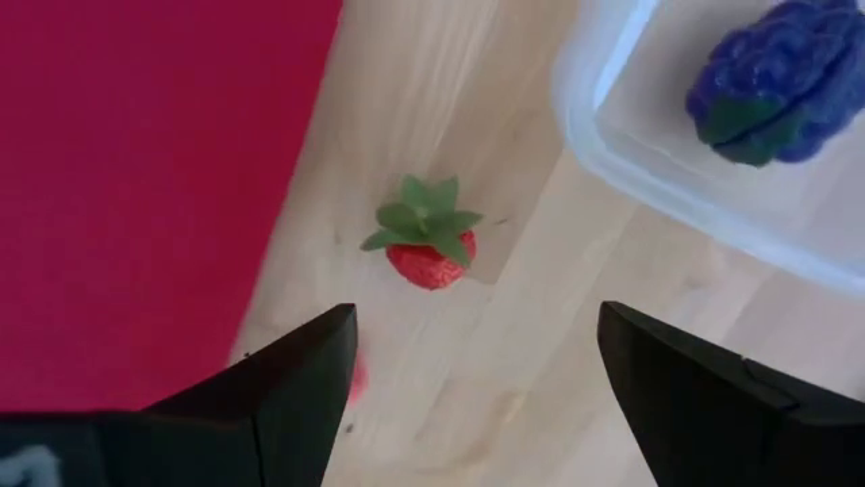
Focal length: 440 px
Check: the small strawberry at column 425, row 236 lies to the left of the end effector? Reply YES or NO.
YES
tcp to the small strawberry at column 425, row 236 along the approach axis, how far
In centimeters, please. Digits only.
4.9
